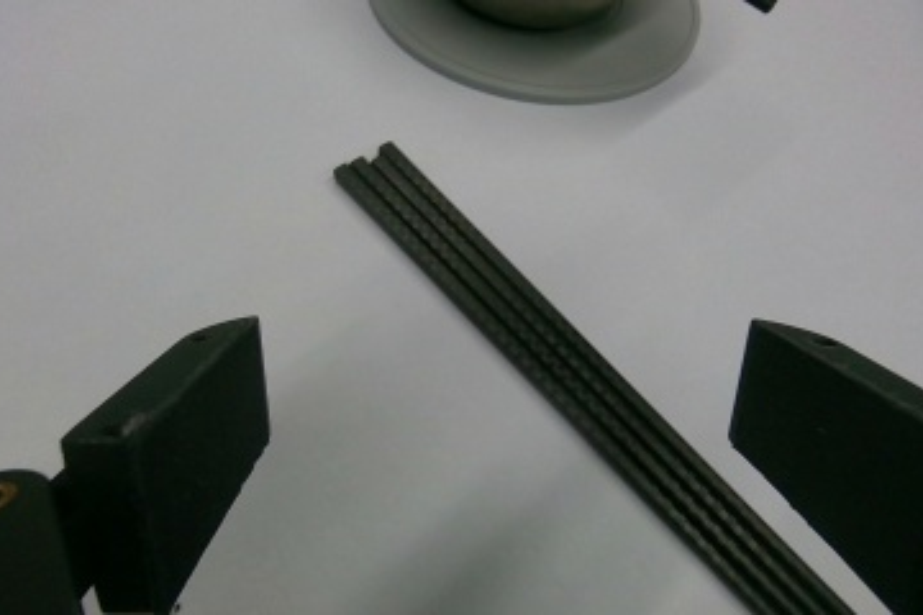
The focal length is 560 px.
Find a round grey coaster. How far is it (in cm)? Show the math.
Position in the image: (596, 62)
Endpoints: (411, 51), (690, 51)
Apparent size = 690 - 411 = 279 px
True size ≈ 12.6 cm
Depth = focal length * true size / apparent size = 560 * 12.6 / 279 = 25.3 cm
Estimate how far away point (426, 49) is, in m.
0.23
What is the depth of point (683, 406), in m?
0.17
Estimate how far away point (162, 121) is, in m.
0.21
